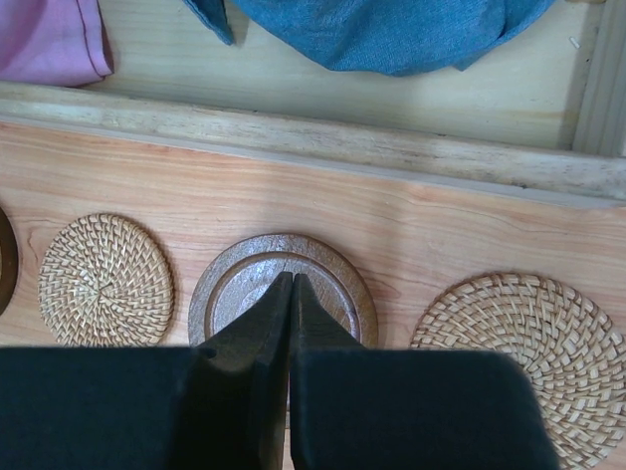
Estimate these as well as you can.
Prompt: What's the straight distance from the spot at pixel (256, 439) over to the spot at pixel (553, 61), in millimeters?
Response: Looks like 211 mm.

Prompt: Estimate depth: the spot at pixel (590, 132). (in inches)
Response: Estimated at 6.6 in.

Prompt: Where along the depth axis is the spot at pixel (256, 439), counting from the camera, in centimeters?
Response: 6.0 cm or so.

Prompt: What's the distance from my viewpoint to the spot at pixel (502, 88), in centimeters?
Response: Maybe 19.0 cm.

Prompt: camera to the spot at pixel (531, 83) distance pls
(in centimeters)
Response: Roughly 18.8 cm.

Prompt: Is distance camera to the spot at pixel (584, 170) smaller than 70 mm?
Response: No.

